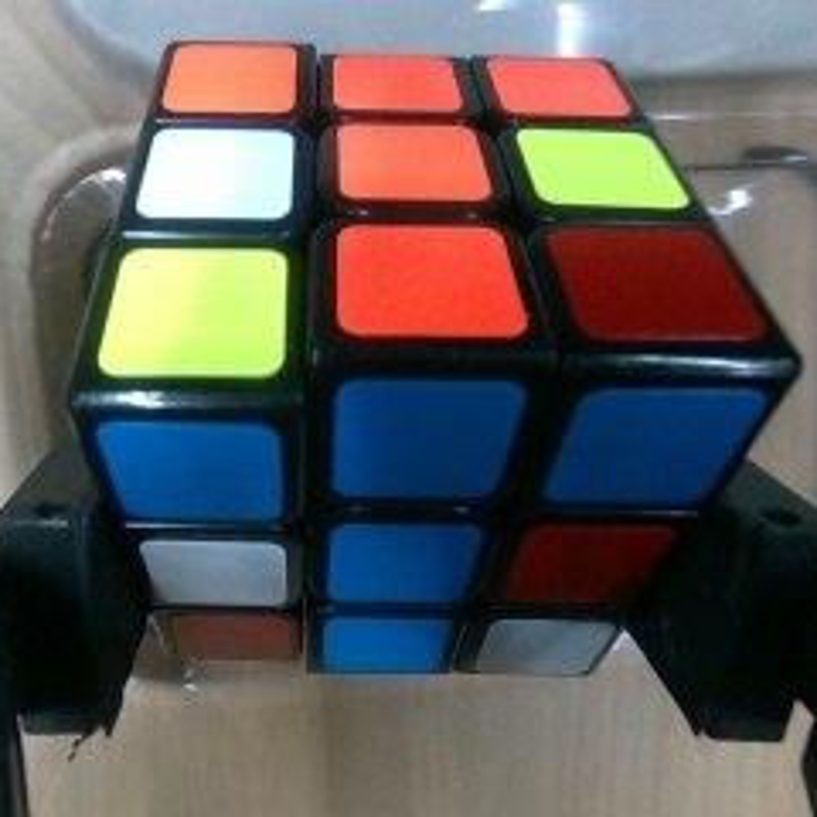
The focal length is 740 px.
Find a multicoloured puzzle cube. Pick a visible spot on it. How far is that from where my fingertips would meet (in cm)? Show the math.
Where the fingertips would meet: pixel (360, 451), depth ≈ 11.2 cm
Multicoloured puzzle cube: pixel (437, 369), depth ≈ 6.1 cm
Forward = object depth - fingertip depth = 6.1 - 11.2 = -5.1 cm
Right of the fingertips ≈ 0.2 cm
Down from the fingertips ≈ -1.0 cm
Total distance = √(forward² + right² + down²) = √((-5.1)² + 0.2² + (-1.0)²) = 5.2 cm
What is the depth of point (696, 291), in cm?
6.5
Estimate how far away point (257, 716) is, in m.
0.178
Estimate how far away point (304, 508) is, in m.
0.073
